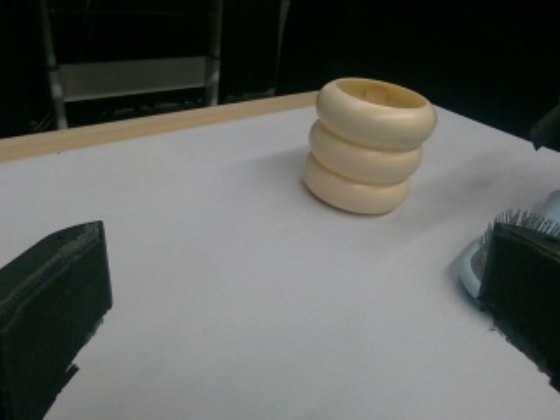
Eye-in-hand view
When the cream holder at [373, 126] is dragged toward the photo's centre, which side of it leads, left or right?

left

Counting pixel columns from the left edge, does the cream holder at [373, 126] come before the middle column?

no

